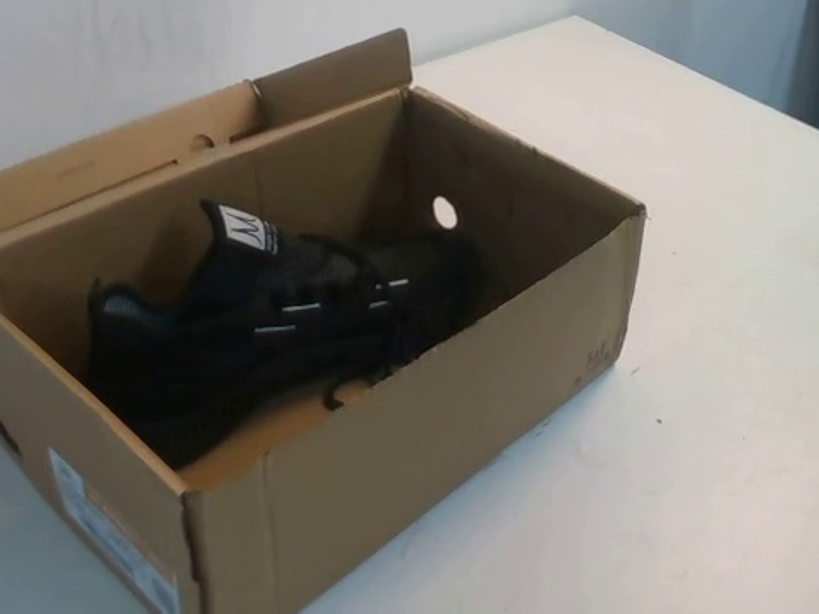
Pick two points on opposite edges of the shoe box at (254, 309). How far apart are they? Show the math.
True span ≈ 33.6 cm
Edges: (35, 482), (491, 124)
Span in the image = √((491 − 35)² + (482 − 124)²) = 580 px
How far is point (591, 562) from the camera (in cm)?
56.3
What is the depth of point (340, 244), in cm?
66.1
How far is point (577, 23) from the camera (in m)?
1.15
